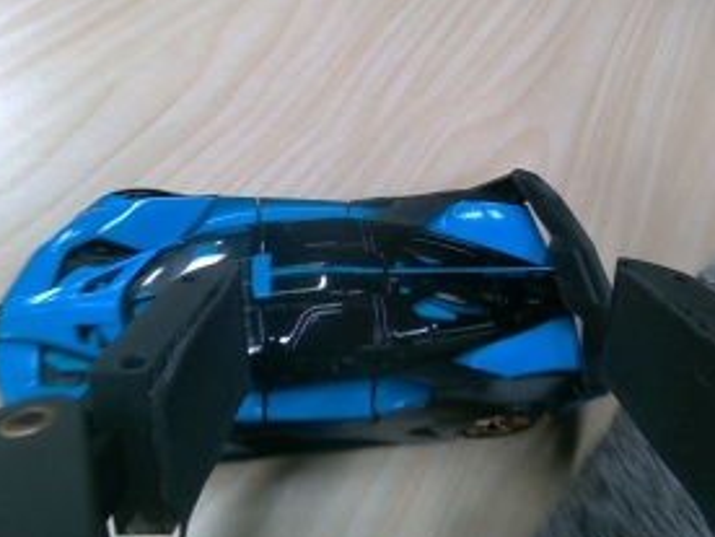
### is the camera less than 0.07m away from the spot at pixel (353,278)
True or false?
False.

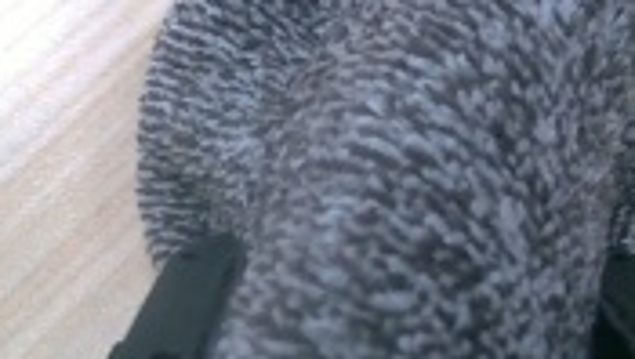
### is the camera less than 0.063m away from the spot at pixel (625,295)
True or false?
False.

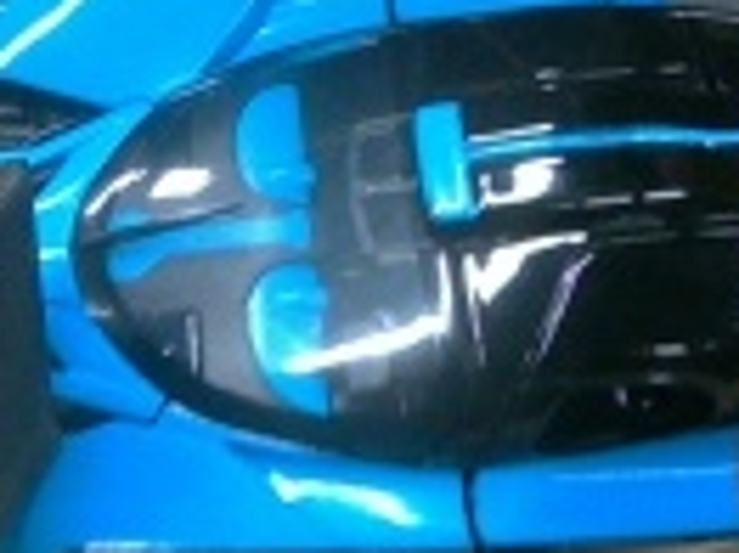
### is the camera less than 0.2m away from the spot at pixel (476,409)
True or false?
True.

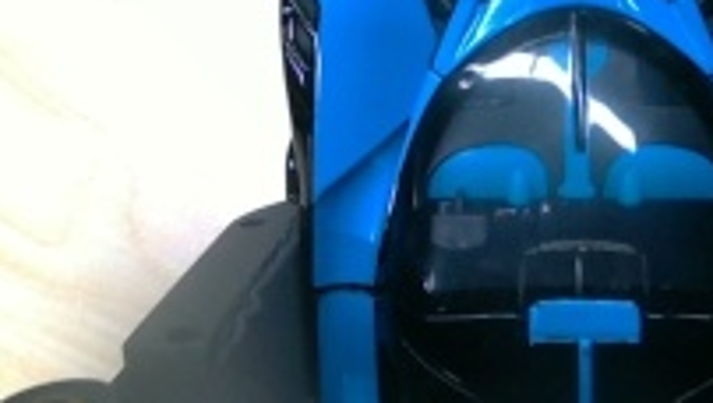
### is the camera less than 0.3m away from the spot at pixel (111,277)
True or false?
True.

